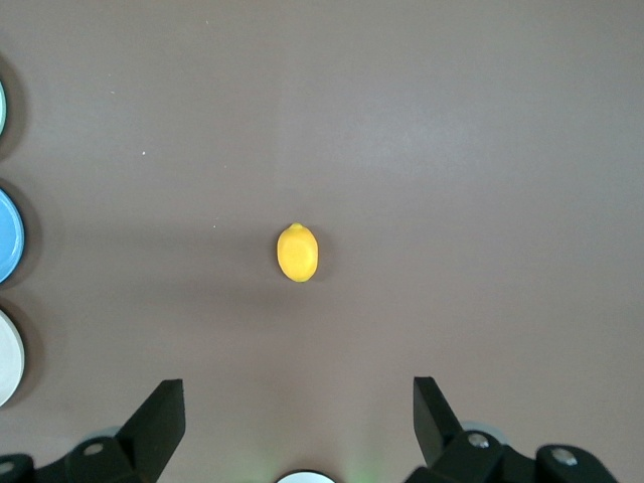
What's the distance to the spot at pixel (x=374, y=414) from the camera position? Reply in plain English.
The range from the camera to the spot at pixel (x=374, y=414) is 67.5 centimetres.
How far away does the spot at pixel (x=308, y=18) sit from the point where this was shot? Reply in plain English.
Measured from the camera, the spot at pixel (x=308, y=18) is 56.9 centimetres away.
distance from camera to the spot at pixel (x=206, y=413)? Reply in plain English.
The estimated depth of the spot at pixel (x=206, y=413) from the camera is 68.3 centimetres.
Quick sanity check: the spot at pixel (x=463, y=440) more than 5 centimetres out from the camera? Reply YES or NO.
YES
